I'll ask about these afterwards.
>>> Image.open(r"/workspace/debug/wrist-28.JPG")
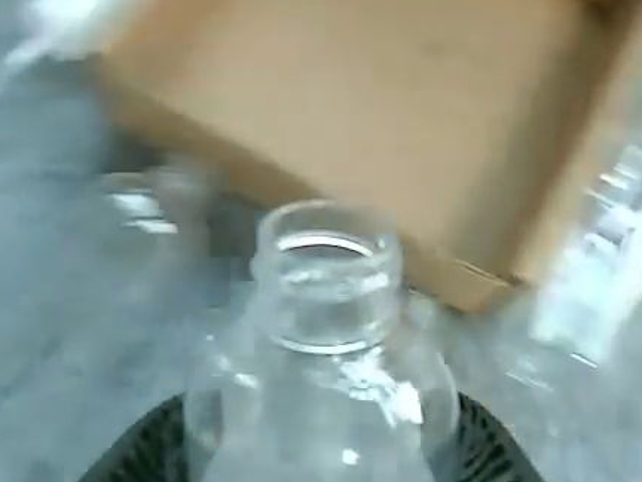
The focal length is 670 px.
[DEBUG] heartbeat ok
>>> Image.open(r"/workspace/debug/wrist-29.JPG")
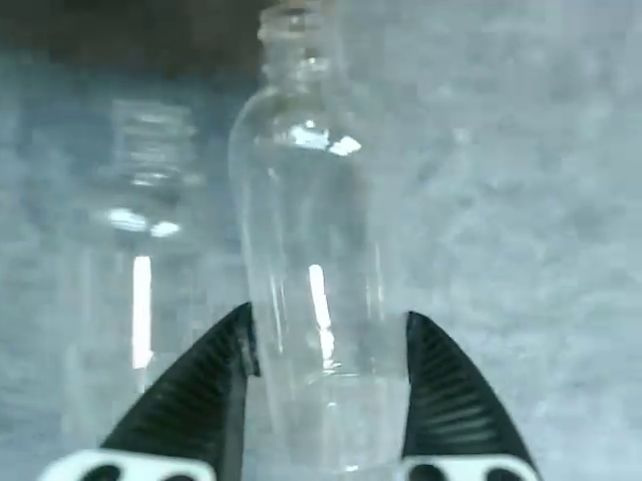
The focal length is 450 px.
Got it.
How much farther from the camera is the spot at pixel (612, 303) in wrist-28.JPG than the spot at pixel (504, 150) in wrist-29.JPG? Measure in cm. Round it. 12 cm.
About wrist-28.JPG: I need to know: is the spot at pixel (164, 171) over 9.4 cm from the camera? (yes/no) Yes.
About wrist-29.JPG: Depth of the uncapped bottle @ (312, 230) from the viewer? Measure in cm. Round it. About 12 cm.
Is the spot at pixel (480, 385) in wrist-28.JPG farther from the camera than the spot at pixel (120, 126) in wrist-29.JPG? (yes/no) Yes.
